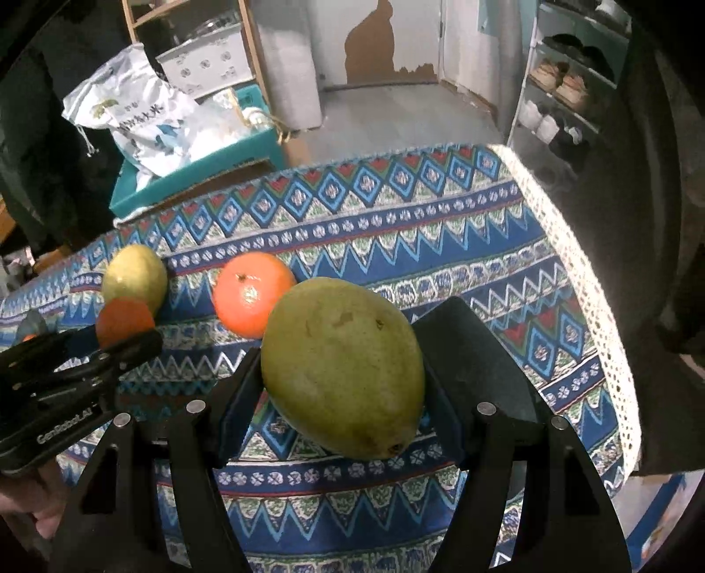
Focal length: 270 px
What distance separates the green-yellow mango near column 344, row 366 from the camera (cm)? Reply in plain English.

Along the camera's viewing axis, the green-yellow mango near column 344, row 366 is 8.0 cm out.

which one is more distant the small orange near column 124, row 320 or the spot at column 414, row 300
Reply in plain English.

For the small orange near column 124, row 320 versus the spot at column 414, row 300, the deeper object is the spot at column 414, row 300.

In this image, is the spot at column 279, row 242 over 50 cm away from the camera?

no

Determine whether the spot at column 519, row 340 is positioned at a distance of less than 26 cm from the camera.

yes

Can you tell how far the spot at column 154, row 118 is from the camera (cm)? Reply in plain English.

The distance between the lens and the spot at column 154, row 118 is 38.3 cm.

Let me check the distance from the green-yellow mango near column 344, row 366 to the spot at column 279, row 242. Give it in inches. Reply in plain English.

Measured in 3D, the distance from the green-yellow mango near column 344, row 366 to the spot at column 279, row 242 is 7.6 in.

